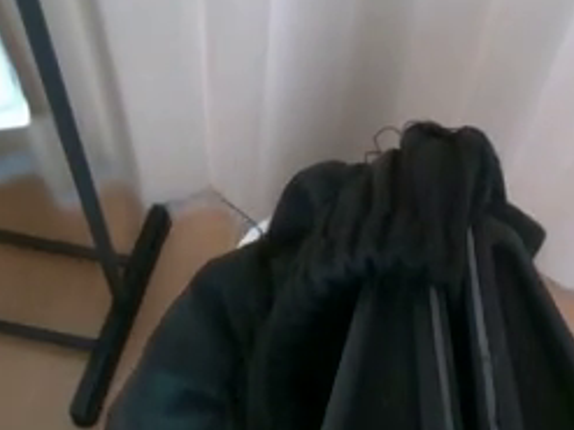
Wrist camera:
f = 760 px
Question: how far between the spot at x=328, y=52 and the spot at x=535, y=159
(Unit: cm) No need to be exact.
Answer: 35 cm

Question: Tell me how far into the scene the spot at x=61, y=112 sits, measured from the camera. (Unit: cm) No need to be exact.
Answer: 89 cm

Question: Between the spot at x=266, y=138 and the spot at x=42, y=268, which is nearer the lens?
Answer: the spot at x=266, y=138

